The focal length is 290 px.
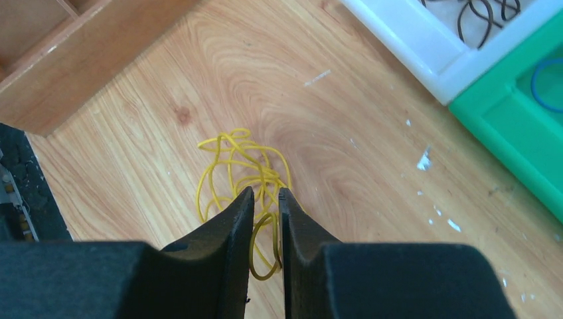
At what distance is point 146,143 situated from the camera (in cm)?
21.5

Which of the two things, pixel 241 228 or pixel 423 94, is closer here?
pixel 241 228

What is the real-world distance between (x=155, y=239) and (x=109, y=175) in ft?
0.204

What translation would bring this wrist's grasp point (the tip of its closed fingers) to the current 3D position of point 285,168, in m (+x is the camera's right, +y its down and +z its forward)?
(0.011, -0.012, 0.046)

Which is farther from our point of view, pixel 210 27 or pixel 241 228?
pixel 210 27

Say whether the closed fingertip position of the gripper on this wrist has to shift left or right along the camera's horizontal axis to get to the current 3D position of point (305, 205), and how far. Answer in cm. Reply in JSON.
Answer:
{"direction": "right", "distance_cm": 2.4}

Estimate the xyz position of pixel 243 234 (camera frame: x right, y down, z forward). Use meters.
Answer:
(-0.012, 0.027, 0.101)

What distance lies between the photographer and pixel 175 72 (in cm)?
22.9

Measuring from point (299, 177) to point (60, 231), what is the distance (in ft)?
0.608

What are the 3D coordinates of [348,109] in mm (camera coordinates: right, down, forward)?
(49, -34, 201)

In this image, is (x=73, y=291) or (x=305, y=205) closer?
(x=73, y=291)

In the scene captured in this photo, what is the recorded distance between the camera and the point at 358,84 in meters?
0.205

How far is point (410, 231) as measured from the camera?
17.4cm

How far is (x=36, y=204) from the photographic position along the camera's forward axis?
9.24 inches

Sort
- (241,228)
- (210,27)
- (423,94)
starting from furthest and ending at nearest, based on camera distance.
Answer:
(210,27) > (423,94) > (241,228)

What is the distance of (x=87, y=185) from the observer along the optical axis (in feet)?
0.698

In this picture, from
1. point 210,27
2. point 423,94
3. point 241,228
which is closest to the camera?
point 241,228

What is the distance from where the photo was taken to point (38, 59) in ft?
0.619

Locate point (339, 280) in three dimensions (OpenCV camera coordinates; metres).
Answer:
(0.007, 0.013, 0.031)

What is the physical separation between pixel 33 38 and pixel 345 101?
0.905 ft

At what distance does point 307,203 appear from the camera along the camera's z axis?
18.7 cm

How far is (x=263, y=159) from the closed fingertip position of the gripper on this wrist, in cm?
5.4

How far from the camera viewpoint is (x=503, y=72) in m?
0.140

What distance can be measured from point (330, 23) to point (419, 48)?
8.0cm

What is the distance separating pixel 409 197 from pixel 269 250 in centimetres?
9.4

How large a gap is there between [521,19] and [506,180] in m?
0.094

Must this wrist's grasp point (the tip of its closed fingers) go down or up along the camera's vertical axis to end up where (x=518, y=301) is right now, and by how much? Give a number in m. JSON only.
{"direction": "down", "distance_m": 0.061}
